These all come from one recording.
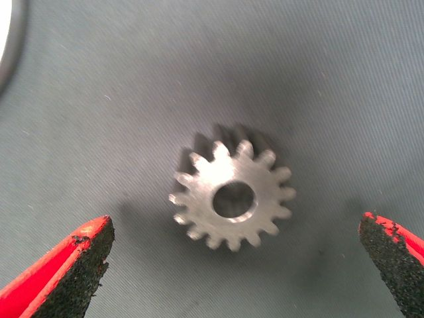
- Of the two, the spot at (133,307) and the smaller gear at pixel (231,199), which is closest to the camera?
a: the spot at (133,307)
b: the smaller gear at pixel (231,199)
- b
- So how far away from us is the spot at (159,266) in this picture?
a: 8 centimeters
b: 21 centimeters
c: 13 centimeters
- c
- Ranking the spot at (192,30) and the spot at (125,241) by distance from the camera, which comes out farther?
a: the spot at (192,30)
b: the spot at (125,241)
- b
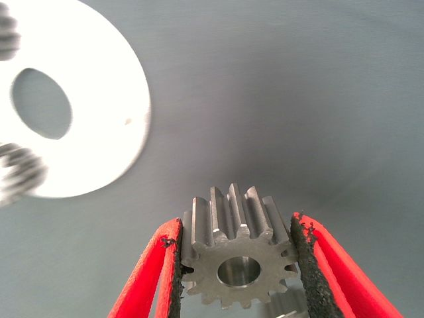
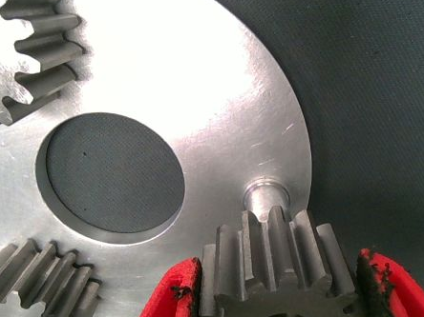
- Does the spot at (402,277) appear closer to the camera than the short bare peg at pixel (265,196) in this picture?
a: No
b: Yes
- b
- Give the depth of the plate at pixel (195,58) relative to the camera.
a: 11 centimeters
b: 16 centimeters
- a
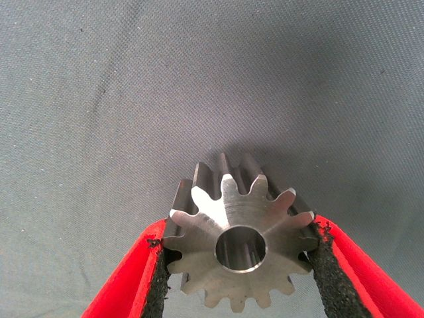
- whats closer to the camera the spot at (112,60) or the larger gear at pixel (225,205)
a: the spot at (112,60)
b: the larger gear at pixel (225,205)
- b
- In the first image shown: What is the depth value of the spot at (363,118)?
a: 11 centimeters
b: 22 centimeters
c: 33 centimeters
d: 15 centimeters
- a
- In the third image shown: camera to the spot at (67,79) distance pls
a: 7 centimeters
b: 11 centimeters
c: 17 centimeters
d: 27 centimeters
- b
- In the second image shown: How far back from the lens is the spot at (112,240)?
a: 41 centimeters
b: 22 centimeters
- b
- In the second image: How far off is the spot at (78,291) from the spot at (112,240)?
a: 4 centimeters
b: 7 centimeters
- b
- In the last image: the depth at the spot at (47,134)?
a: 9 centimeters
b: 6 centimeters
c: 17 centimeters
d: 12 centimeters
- d
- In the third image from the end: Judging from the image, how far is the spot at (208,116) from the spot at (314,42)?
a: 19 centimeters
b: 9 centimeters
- b
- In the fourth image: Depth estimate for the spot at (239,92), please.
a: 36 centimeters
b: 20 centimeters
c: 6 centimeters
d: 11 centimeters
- d
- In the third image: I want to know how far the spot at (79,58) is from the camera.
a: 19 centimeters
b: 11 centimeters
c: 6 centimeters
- b
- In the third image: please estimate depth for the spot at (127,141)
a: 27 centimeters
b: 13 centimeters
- b
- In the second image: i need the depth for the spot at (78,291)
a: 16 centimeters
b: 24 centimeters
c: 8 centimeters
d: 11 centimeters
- b
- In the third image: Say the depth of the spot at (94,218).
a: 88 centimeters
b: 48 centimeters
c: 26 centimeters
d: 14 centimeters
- d
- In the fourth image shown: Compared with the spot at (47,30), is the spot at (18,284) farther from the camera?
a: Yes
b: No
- a
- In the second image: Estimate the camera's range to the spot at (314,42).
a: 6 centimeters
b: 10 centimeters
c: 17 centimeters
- c
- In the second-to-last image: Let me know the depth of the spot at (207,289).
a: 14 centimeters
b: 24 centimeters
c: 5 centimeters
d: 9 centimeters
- d
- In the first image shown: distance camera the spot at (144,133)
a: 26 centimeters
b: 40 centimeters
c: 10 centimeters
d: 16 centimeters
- c
